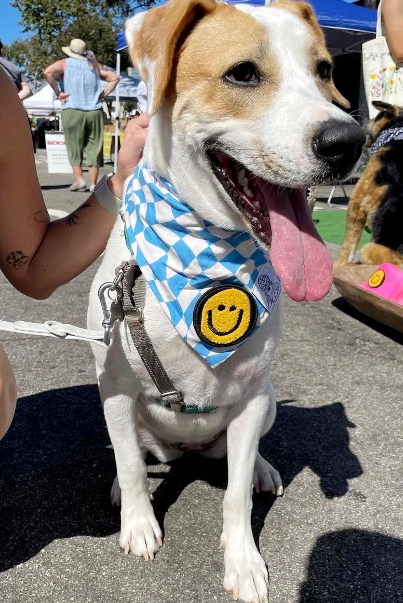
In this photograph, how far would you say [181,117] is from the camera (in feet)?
5.27

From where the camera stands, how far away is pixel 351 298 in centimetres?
383

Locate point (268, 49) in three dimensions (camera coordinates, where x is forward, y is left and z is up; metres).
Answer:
(1.58, -0.20, 0.75)

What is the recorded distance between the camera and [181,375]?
173 cm

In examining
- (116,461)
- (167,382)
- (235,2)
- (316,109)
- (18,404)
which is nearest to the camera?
(316,109)

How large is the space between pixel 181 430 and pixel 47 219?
94 cm

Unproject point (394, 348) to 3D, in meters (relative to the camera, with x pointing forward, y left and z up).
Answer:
(3.52, -1.27, -0.31)

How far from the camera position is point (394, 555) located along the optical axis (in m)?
1.86

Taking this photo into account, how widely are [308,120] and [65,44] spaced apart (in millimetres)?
37468

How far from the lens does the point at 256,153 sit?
1.52 meters

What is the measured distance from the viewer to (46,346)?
3449mm

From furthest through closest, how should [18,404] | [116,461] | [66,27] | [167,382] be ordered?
[66,27]
[18,404]
[116,461]
[167,382]

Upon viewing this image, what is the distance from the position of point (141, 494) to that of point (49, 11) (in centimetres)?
3624

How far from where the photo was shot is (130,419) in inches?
71.1

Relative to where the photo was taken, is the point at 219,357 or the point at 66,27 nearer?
the point at 219,357

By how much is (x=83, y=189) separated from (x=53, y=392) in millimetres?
7150

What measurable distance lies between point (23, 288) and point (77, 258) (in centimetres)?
25

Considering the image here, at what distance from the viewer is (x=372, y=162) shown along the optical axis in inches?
178

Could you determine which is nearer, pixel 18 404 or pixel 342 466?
pixel 342 466

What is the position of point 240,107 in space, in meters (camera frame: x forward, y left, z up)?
(1.57, -0.11, 0.57)

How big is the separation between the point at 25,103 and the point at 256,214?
76.0 feet

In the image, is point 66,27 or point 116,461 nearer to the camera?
point 116,461

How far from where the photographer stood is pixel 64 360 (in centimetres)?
326
